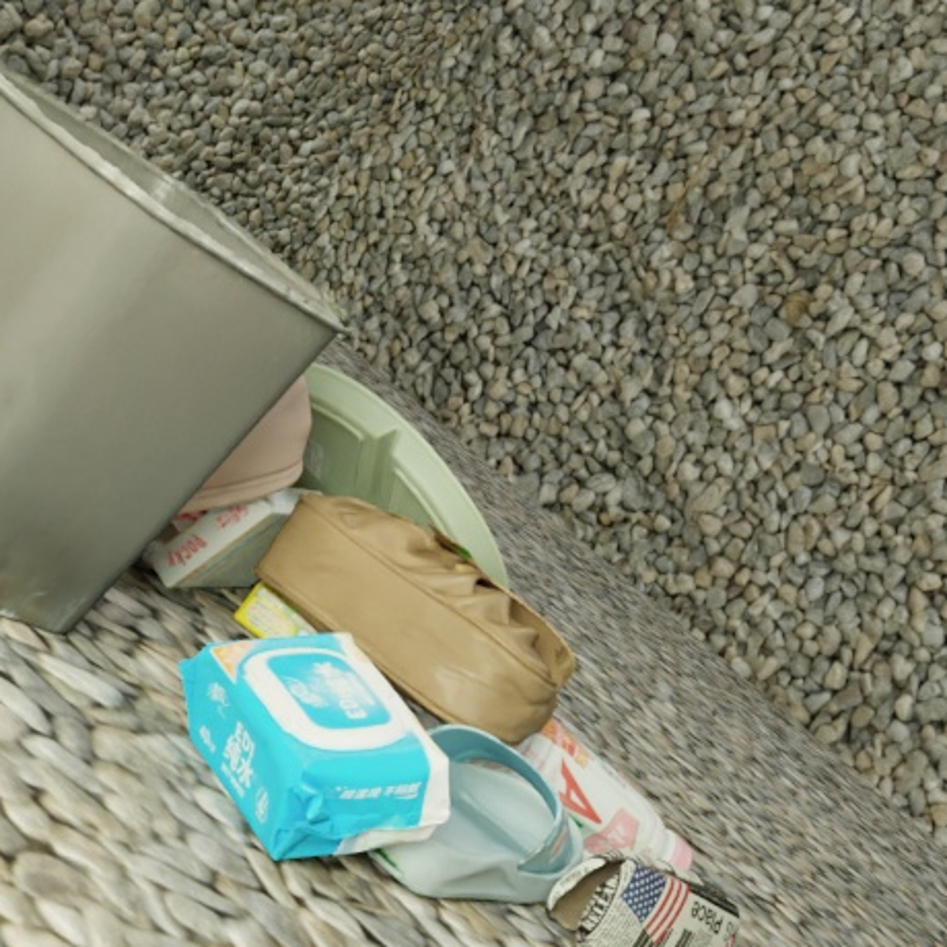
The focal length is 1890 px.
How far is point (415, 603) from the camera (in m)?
1.121
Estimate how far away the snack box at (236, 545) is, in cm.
124.5
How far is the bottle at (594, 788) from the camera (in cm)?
127.2
